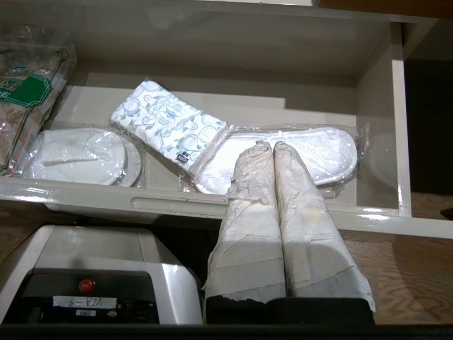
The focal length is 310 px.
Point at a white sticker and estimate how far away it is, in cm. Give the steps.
Pixel: (62, 301)
Endpoints: (52, 301), (116, 303)
Span in the image = √((116 - 52)² + (303 - 301)²) = 64 px
Real span ≈ 12.7 cm
Distance = focal length · real span / span in the image = 310 · 12.7 / 64 = 61.5 cm
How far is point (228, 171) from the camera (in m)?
0.482
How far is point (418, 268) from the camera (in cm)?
85.8
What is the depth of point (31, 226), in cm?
88.8
